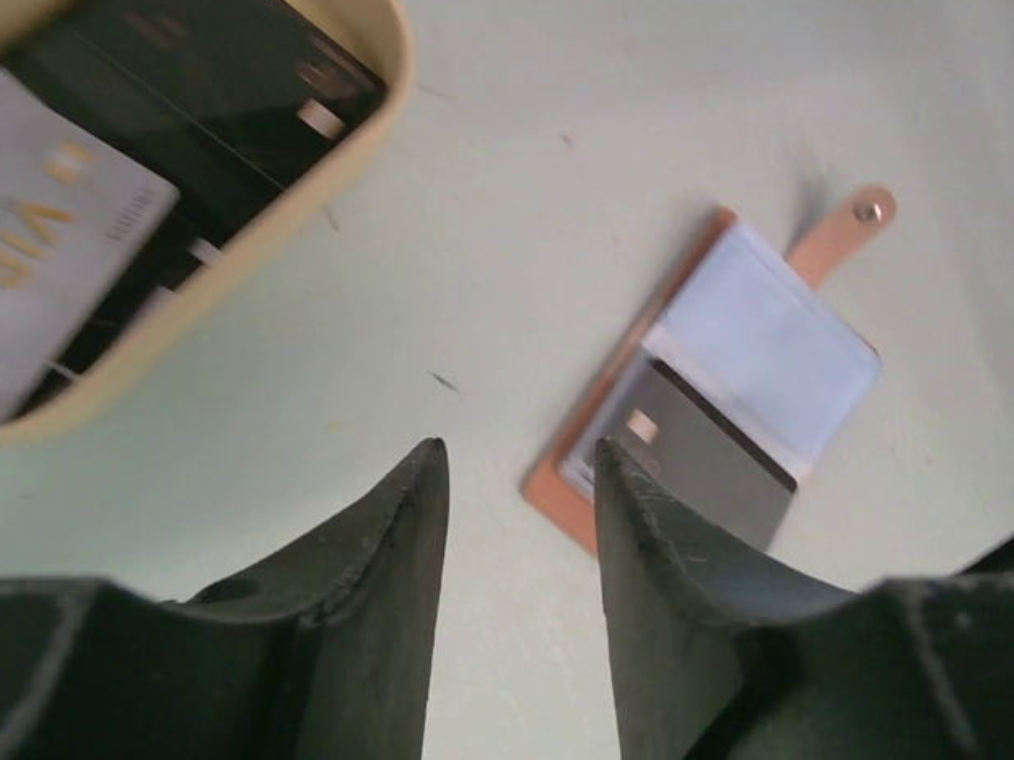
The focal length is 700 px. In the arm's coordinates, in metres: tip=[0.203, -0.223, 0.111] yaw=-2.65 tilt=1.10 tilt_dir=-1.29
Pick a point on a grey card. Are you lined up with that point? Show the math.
Grey card: at (4, 231)
Where the gripper would land, going straight down: (407, 473)
Offset right in the image ≈ -0.119 m
Offset up in the image ≈ 0.062 m
Image right, in the arm's axes = (cos(yaw), sin(yaw)) = (cos(-2.65), sin(-2.65)) = (-0.882, -0.472)
Image up, in the arm's axes = (-sin(yaw), cos(yaw)) = (0.472, -0.882)
Move = offset right × image right + offset up × image up = -0.119 × (-0.882, -0.472) + 0.062 × (0.472, -0.882) = (0.134, 0.001) m
Goal = tip + move = (0.203, -0.223) + (0.134, 0.001) = (0.337, -0.222) m
Distance to move = √(0.134² + 0.001²) = 0.134 m
Lined up (within 0.02 m)? 0.134 ≥ 0.02, so no
